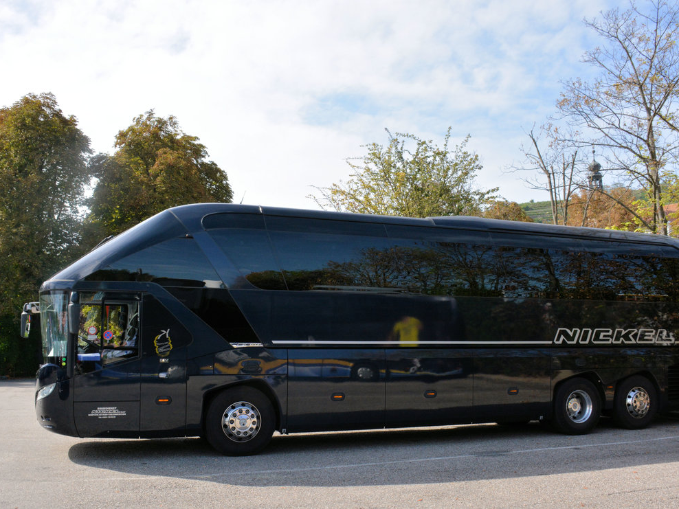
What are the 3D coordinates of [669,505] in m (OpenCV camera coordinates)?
(3.37, 2.58, 6.22)

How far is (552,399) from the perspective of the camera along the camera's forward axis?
10.9m

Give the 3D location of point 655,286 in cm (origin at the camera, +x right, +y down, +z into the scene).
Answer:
(621, 62, 1195)

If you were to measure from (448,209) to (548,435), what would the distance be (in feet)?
51.0

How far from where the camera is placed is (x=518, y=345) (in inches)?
415

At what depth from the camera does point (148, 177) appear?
32.6m

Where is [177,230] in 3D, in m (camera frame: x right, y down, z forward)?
(-2.36, -0.35, 8.85)

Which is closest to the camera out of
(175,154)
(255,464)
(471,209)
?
(255,464)

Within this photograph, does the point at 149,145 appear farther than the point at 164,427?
Yes

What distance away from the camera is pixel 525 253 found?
10984 millimetres

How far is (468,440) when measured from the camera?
34.4 ft

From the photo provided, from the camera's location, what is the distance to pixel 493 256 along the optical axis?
35.1 ft

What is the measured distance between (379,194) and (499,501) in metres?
20.4

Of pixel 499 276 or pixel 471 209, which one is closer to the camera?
pixel 499 276

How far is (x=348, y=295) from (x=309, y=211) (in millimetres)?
1462

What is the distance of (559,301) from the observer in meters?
11.0

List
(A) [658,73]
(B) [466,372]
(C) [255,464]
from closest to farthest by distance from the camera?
(C) [255,464]
(B) [466,372]
(A) [658,73]

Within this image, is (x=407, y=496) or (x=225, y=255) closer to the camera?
(x=407, y=496)

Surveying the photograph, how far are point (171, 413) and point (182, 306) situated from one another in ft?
4.93

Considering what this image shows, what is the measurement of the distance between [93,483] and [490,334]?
21.2ft

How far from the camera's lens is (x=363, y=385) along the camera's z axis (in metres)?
9.34

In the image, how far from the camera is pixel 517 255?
10906mm

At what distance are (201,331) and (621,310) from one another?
7.82 meters
